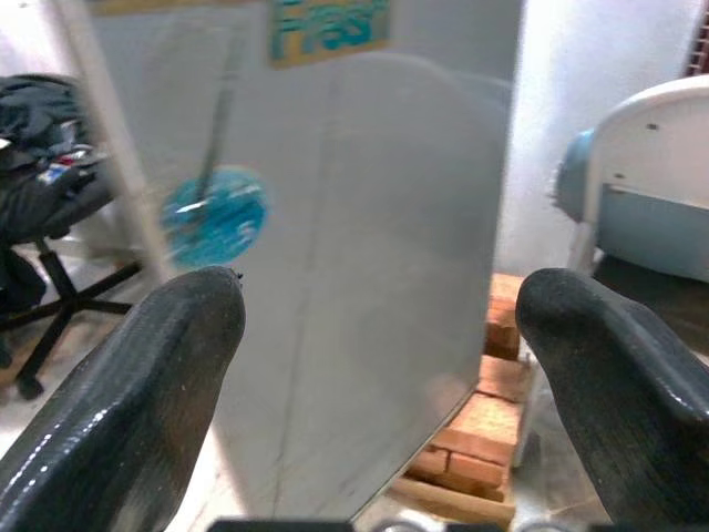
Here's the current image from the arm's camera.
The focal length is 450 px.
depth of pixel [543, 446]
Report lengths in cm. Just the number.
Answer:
91.5
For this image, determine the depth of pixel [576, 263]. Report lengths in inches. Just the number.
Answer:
27.9
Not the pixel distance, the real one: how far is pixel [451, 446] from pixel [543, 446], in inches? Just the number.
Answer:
10.3
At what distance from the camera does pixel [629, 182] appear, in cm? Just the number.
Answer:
57.9
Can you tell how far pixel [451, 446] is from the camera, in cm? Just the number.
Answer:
77.6
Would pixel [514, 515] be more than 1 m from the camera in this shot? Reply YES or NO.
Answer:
NO.
